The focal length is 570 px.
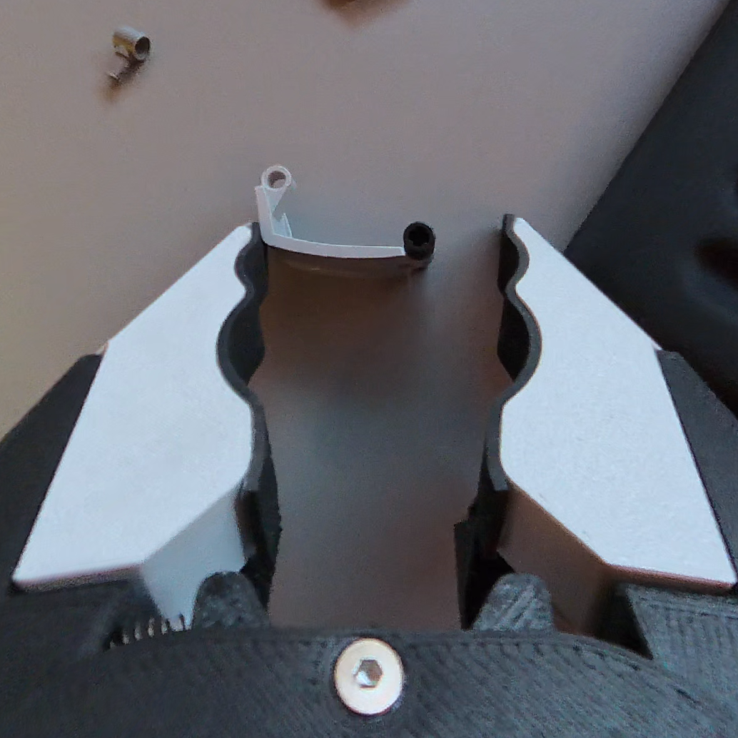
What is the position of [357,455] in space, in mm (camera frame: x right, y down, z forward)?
(-2, 20, 151)

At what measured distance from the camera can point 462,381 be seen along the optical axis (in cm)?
14.9

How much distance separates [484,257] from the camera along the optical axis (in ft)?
0.490

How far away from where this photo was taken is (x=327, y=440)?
152mm

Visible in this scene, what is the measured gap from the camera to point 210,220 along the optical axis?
6.19 inches

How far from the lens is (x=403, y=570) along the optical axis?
0.150m

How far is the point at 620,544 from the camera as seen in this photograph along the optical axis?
0.067m

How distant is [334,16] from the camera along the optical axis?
15.5 centimetres

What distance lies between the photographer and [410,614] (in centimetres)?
14.9

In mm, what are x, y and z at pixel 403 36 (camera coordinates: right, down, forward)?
(10, -97, 153)

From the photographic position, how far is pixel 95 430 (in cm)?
8.3
